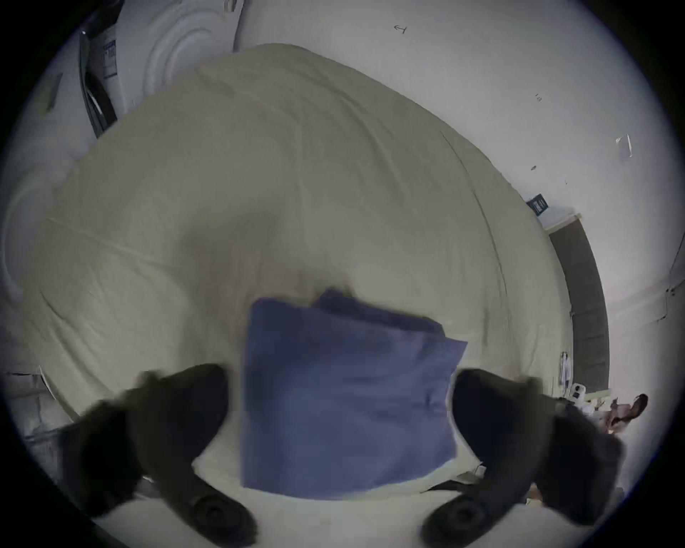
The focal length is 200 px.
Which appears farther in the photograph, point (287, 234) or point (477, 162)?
point (477, 162)

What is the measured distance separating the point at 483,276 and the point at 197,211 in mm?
490

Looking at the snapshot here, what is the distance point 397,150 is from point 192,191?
39.3 centimetres

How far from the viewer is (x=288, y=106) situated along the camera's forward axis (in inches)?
12.06

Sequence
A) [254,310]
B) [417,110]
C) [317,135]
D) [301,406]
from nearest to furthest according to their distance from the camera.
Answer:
[301,406], [254,310], [317,135], [417,110]

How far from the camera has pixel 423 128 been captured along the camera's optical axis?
51.7cm

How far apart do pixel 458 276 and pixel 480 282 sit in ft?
0.233

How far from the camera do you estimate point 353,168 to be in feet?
0.988

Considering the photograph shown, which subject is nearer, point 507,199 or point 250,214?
point 250,214

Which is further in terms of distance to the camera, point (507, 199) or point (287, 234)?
point (507, 199)

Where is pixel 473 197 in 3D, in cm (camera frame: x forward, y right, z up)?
(45.5, 35.8, 21.3)

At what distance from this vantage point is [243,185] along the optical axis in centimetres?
22.3

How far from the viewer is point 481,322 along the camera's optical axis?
30.7 cm

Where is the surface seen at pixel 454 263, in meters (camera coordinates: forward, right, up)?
(0.320, 0.196, 0.019)

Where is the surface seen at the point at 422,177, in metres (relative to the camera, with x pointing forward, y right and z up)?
(0.373, 0.167, 0.203)

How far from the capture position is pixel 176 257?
17.1 cm

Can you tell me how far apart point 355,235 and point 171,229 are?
23.1 cm

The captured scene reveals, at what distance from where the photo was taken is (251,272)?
0.652ft

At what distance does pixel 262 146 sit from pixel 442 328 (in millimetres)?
382

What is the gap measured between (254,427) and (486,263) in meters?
0.482

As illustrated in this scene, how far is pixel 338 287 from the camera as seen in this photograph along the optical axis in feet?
0.751

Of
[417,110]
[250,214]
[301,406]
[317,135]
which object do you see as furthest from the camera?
[417,110]

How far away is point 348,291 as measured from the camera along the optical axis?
0.760 ft
